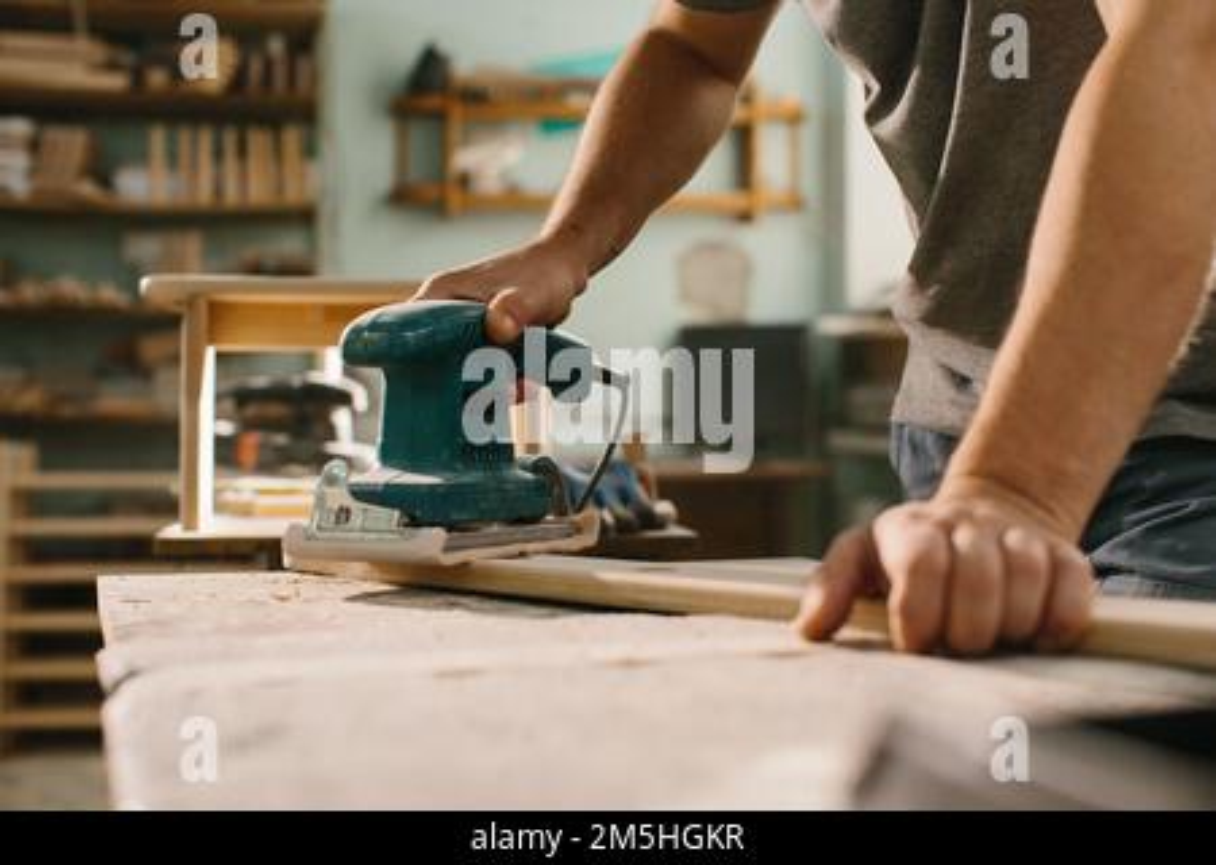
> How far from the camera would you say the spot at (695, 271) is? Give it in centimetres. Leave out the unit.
408.5
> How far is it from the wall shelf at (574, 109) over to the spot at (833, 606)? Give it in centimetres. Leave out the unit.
261.9
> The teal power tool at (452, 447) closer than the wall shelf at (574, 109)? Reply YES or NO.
YES.
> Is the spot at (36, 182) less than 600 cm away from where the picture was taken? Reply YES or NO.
YES.
